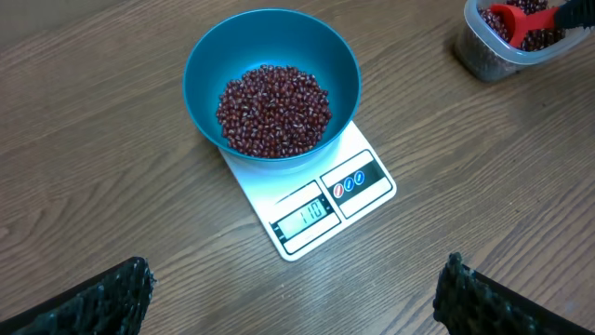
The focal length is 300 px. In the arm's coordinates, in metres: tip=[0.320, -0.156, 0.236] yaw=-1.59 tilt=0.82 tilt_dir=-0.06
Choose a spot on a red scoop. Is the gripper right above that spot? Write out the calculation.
Red scoop: pixel (522, 23)
Going straight down, the gripper lands at: (287, 280)
Offset right in the image ≈ 0.273 m
Offset up in the image ≈ 0.288 m
Image right, in the arm's axes = (cos(yaw), sin(yaw)) = (cos(-1.59), sin(-1.59)) = (-0.019, -1.000)
Image up, in the arm's axes = (-sin(yaw), cos(yaw)) = (1.000, -0.019)
Move = offset right × image right + offset up × image up = 0.273 × (-0.019, -1.000) + 0.288 × (1.000, -0.019) = (0.283, -0.278) m
Goal = tip + move = (0.320, -0.156) + (0.283, -0.278) = (0.603, -0.434) m
Length of the move = √(0.283² + (-0.278)²) = 0.397 m
Lined up (within 0.02 m)? 0.397 ≥ 0.02, so no
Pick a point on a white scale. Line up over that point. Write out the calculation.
White scale: pixel (312, 194)
Going straight down, the gripper lands at: (287, 280)
Offset right in the image ≈ 0.025 m
Offset up in the image ≈ 0.089 m
Image right, in the arm's axes = (cos(yaw), sin(yaw)) = (cos(-1.59), sin(-1.59)) = (-0.019, -1.000)
Image up, in the arm's axes = (-sin(yaw), cos(yaw)) = (1.000, -0.019)
Move = offset right × image right + offset up × image up = 0.025 × (-0.019, -1.000) + 0.089 × (1.000, -0.019) = (0.089, -0.027) m
Goal = tip + move = (0.320, -0.156) + (0.089, -0.027) = (0.409, -0.183) m
Length of the move = √(0.089² + (-0.027)²) = 0.093 m
Already lined up (within 0.02 m)? 0.093 ≥ 0.02, so no
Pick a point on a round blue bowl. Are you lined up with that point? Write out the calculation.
Round blue bowl: pixel (273, 36)
Going straight down, the gripper lands at: (287, 280)
Offset right in the image ≈ -0.022 m
Offset up in the image ≈ 0.253 m
Image right, in the arm's axes = (cos(yaw), sin(yaw)) = (cos(-1.59), sin(-1.59)) = (-0.019, -1.000)
Image up, in the arm's axes = (-sin(yaw), cos(yaw)) = (1.000, -0.019)
Move = offset right × image right + offset up × image up = -0.022 × (-0.019, -1.000) + 0.253 × (1.000, -0.019) = (0.253, 0.017) m
Goal = tip + move = (0.320, -0.156) + (0.253, 0.017) = (0.573, -0.139) m
Length of the move = √(0.253² + 0.017²) = 0.254 m
Lined up (within 0.02 m)? 0.254 ≥ 0.02, so no
